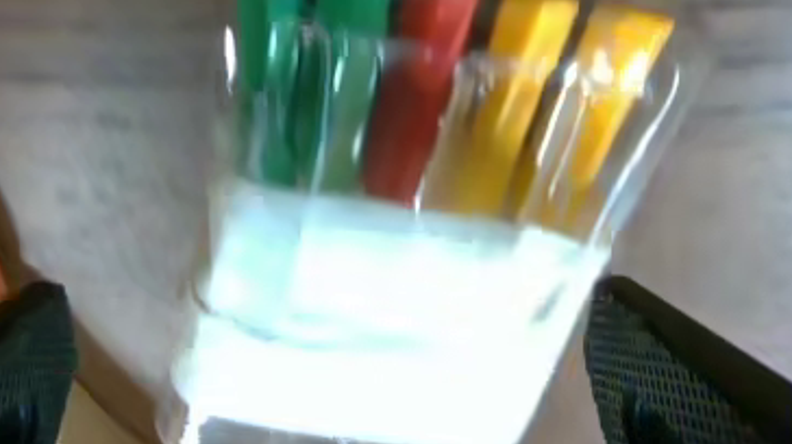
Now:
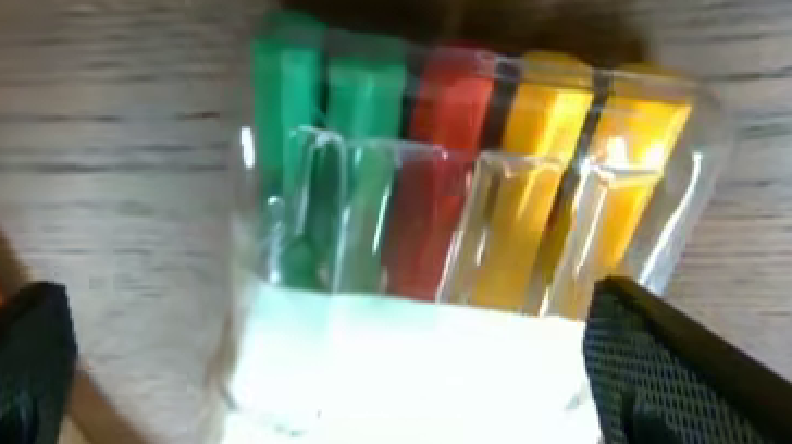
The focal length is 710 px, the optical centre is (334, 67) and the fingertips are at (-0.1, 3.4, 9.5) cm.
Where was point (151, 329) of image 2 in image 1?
[125, 247]
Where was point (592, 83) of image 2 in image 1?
out of view
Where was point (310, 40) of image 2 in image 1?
out of view
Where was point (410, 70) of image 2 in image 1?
out of view
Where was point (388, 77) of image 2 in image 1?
out of view
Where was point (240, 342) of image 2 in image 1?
[217, 246]
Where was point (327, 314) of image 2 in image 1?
[306, 217]
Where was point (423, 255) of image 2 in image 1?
[404, 158]
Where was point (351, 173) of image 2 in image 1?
[335, 70]
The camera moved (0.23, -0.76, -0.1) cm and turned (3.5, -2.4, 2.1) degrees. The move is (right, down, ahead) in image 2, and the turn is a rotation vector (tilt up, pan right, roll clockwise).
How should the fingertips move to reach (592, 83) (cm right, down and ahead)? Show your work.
Match in image 1: out of view, so can't triangulate
Depth ≈ 10.3 cm
Right of the camera = (x - centre x) * depth / focal length = (592 - 334) * 10.3 / 710 = 3.7 cm
Down from the camera = (y - centre y) * depth / focal length = (83 - 67) * 10.3 / 710 = 0.2 cm
Offset = (right, down, depth) - fingertips = (3.7, 0.2, 10.3) - (-0.1, 3.4, 9.5) = (3.8, -3.2, 0.8) cm
Between the fingers? no
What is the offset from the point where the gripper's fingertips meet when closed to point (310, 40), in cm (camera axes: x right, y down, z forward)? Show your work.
Match in image 1: out of view, so can't triangulate
Depth ≈ 10.3 cm
Right of the camera = (x - centre x) * depth / focal length = (310 - 334) * 10.3 / 710 = -0.3 cm
Down from the camera = (y - centre y) * depth / focal length = (40 - 67) * 10.3 / 710 = -0.4 cm
Offset = (right, down, depth) - fingertips = (-0.3, -0.4, 10.3) - (-0.1, 3.4, 9.5) = (-0.2, -3.8, 0.8) cm
Between the fingers? no
